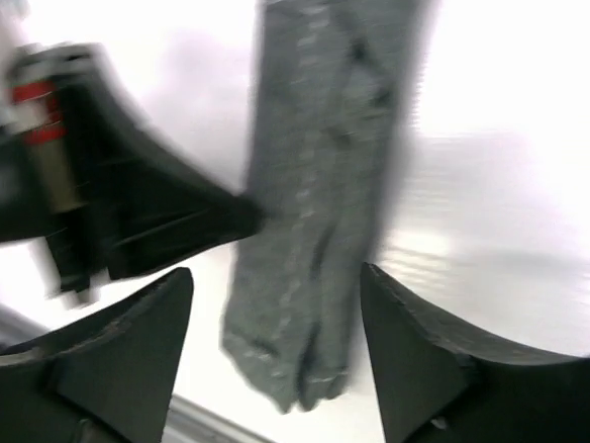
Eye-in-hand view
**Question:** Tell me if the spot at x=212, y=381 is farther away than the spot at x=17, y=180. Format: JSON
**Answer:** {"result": true}

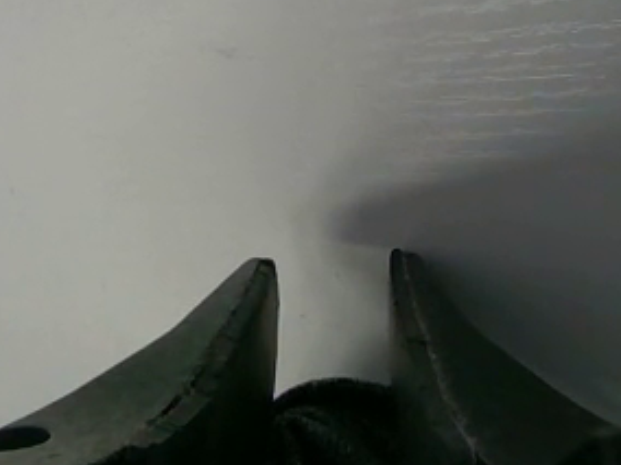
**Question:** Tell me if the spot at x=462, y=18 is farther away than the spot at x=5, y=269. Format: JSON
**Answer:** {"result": false}

